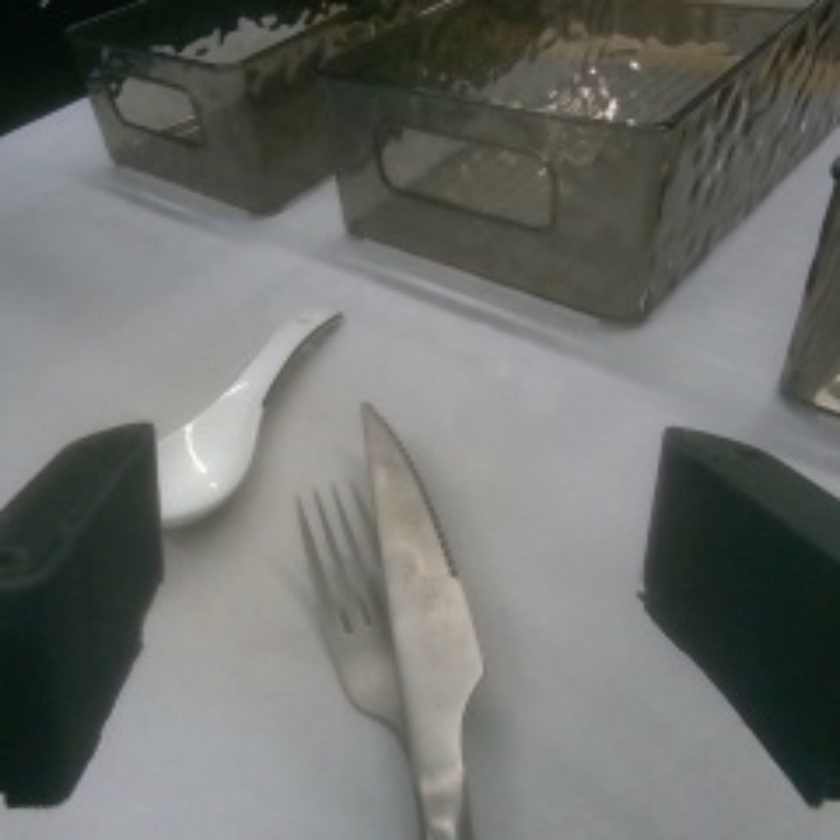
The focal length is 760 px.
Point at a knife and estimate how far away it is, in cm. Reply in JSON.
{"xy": [442, 670], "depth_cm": 17.8}
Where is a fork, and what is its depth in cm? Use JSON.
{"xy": [348, 589], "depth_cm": 21.8}
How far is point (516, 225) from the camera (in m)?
0.285
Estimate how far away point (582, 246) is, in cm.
26.9
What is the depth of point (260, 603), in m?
0.220
